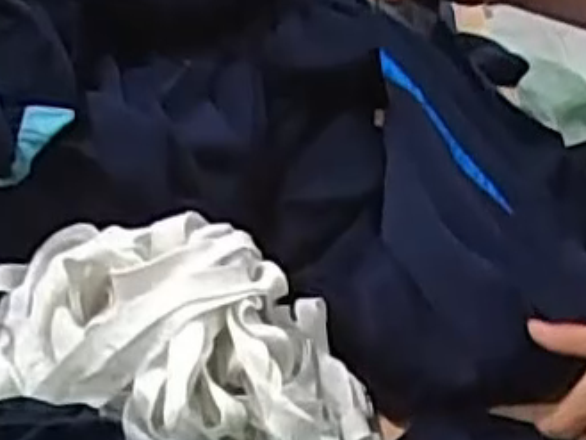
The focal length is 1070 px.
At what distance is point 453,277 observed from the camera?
71.1cm

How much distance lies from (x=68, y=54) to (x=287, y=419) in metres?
0.339

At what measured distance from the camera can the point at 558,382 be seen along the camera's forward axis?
2.197ft

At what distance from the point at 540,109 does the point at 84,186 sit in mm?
1213

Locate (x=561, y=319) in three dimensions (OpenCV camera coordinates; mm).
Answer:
(168, 63, 660)

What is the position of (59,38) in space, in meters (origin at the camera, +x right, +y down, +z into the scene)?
(-0.169, -0.132, 0.785)

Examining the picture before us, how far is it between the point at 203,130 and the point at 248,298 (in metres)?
0.181

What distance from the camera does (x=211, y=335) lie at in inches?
24.57

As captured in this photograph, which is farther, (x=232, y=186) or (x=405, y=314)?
(x=232, y=186)

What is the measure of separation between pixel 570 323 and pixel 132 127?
32.6 cm

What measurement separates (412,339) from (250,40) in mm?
303

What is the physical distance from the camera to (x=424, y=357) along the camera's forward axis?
27.21 inches

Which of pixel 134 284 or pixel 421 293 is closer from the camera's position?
pixel 134 284

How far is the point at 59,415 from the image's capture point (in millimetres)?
584

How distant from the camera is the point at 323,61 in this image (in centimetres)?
85.0

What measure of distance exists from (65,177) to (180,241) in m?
0.127

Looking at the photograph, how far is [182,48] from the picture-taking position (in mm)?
841

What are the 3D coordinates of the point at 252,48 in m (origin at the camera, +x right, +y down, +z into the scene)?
(-0.033, -0.139, 0.868)

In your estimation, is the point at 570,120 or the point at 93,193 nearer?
the point at 93,193

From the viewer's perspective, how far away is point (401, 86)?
0.831 m

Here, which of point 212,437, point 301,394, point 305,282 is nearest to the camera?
point 212,437

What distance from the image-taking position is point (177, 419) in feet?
1.940

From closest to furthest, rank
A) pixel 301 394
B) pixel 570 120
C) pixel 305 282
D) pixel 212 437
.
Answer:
pixel 212 437, pixel 301 394, pixel 305 282, pixel 570 120
